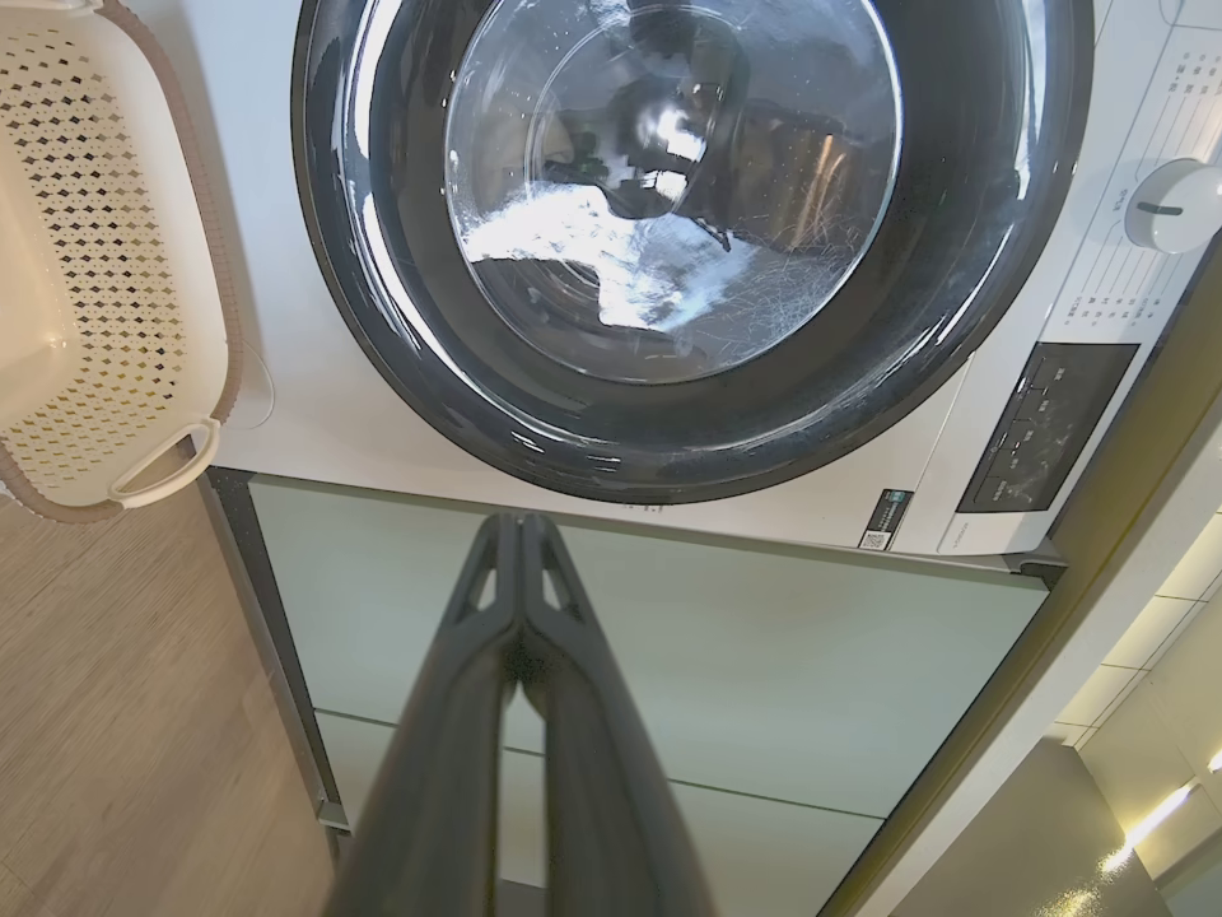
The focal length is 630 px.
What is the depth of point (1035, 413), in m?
0.47
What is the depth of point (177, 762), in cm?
71.6
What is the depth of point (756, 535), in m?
0.56
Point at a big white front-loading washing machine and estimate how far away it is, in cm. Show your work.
Position in the image: (723, 265)
Edges: (250, 277), (1192, 277)
Span in the image = 1192 − 250 = 942 px
True span ≈ 69.5 cm
Depth = focal length × true span / span in the image = 630 × 69.5 / 942 = 46.5 cm
